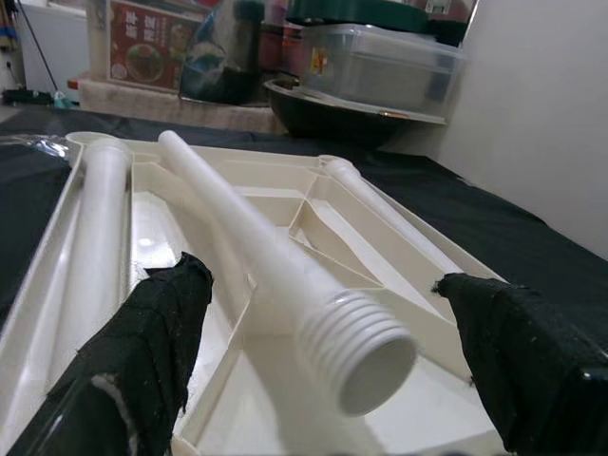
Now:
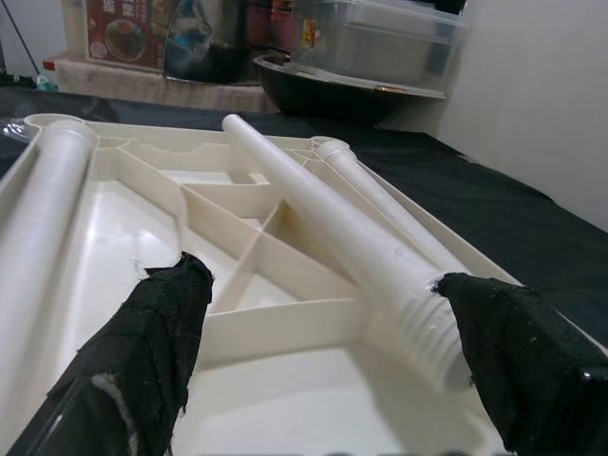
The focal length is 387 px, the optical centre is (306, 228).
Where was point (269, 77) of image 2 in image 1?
[278, 100]
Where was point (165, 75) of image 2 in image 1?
[180, 96]
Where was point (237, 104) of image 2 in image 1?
[247, 124]
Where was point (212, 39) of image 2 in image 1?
[226, 63]
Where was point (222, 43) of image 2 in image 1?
[236, 67]
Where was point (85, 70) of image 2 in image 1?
[106, 90]
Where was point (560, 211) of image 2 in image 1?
[551, 233]
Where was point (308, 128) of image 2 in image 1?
[315, 148]
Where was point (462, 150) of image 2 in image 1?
[460, 173]
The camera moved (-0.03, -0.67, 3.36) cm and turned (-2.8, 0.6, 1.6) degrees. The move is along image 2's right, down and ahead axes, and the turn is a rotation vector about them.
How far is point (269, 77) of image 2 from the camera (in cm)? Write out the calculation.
Match in image 1: (278, 100)
Lens distortion: small
Without the rotation = (278, 100) rotated by (2.8, -0.6, -1.6) degrees = (269, 79)
Parallax in y = 79 - 77 = 2 px, too small to triangulate
Depth by eye ≈ 81.5 cm
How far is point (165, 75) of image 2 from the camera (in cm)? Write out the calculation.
Match in image 1: (180, 96)
Lens distortion: small
Without the rotation = (180, 96) rotated by (2.8, -0.6, -1.6) degrees = (169, 78)
Parallax in x = 169 - 165 = 4 px, too small to triangulate
Depth by eye ≈ 97.3 cm
